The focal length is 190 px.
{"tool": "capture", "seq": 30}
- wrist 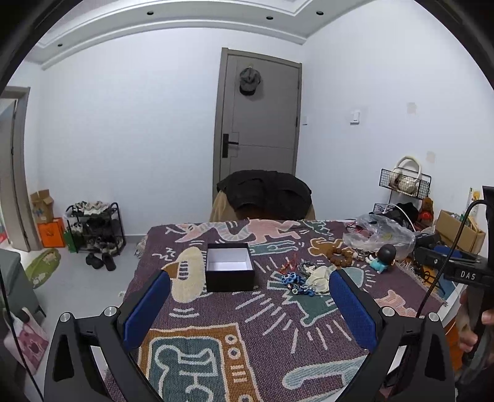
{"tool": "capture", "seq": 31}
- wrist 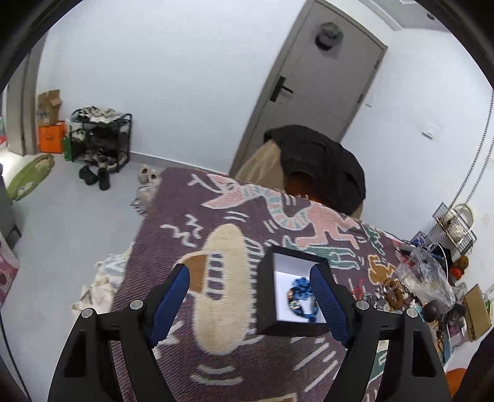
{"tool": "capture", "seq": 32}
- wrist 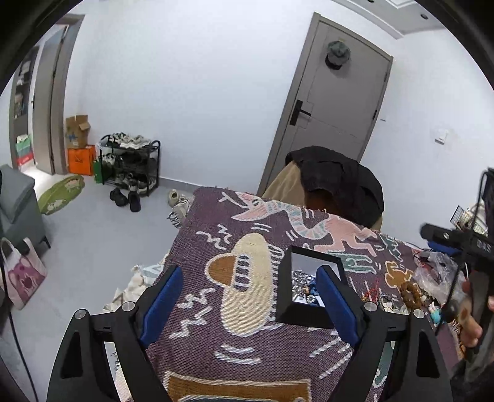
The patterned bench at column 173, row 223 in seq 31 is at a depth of thirty centimetres.
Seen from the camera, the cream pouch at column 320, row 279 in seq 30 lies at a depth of forty-three centimetres.
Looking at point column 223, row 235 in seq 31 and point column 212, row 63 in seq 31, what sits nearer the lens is point column 223, row 235 in seq 31.
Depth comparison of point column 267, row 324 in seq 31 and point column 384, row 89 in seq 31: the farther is point column 384, row 89 in seq 31.
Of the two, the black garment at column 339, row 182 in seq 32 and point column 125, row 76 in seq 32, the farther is point column 125, row 76 in seq 32.
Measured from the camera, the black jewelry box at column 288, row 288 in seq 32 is twenty-four centimetres away.
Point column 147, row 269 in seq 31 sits twenty-two centimetres from the camera.
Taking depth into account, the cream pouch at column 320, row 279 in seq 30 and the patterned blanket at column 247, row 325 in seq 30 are twenty-two centimetres apart.
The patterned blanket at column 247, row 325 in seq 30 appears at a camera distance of thirty-one centimetres.
